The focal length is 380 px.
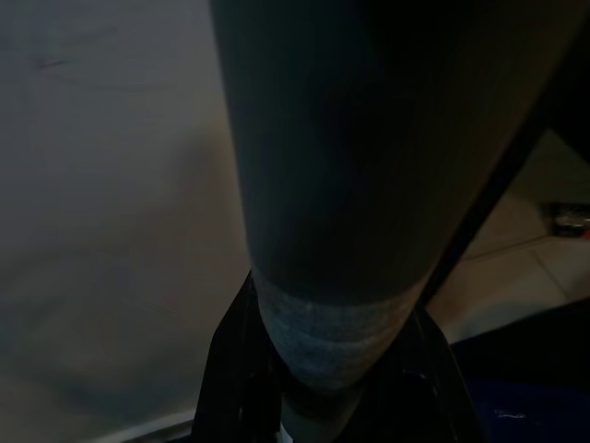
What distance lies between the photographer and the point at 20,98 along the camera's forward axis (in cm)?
16.6

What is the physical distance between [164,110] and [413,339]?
0.556 feet

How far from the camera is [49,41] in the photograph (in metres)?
0.155

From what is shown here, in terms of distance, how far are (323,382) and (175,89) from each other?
0.163 meters

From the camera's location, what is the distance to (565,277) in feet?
2.825

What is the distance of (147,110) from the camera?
18.8 centimetres

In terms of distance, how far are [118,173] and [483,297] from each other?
2.732 ft

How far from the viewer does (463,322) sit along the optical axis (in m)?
0.841

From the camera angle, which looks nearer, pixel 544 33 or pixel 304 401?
pixel 544 33

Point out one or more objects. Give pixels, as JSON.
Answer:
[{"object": "thick pale pole", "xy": [341, 232]}]

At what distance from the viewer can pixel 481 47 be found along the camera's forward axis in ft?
0.126

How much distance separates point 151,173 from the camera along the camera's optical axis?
0.217 metres

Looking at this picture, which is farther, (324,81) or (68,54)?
(68,54)

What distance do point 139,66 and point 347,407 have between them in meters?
0.168

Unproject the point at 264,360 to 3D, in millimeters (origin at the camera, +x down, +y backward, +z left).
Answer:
(24, -65, 6)

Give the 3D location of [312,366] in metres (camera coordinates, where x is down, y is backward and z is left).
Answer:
(0.025, -0.064, -0.003)

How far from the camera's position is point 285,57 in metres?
0.042

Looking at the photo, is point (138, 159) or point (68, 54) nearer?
point (68, 54)
